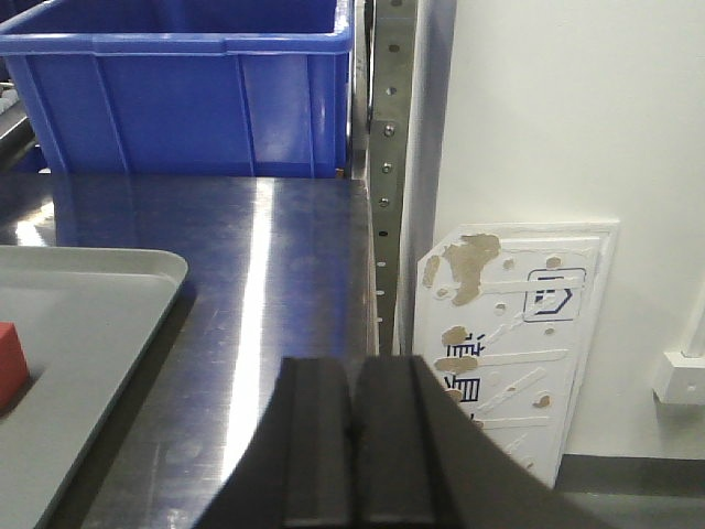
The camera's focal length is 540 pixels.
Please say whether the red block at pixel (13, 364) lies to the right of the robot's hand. no
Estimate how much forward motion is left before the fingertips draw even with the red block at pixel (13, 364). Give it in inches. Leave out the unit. 5.4
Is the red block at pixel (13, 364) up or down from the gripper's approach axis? down
